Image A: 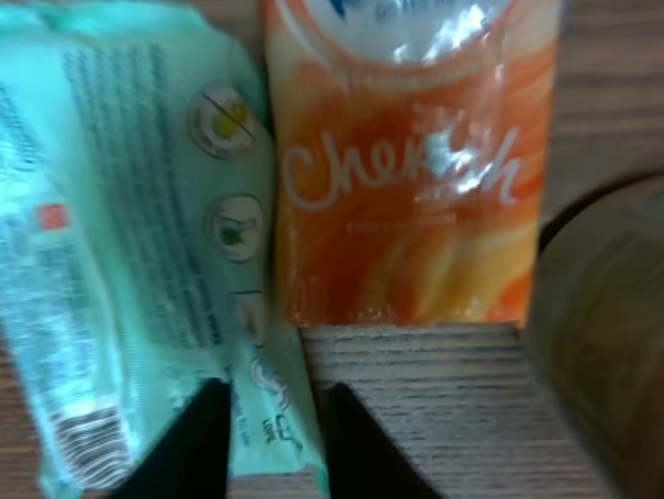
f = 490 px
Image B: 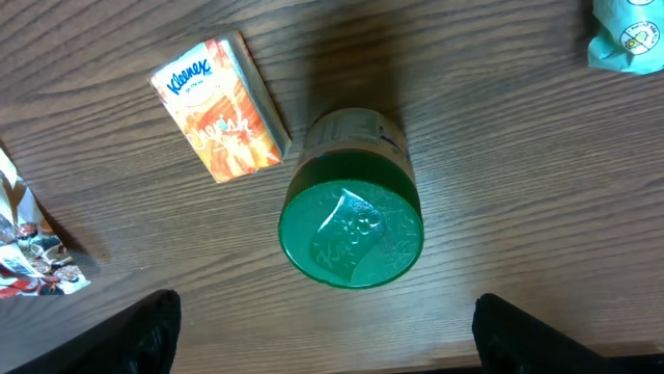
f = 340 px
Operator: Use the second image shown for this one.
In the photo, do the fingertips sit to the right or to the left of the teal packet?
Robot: Left.
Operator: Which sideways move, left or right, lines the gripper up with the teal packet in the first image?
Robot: Left.
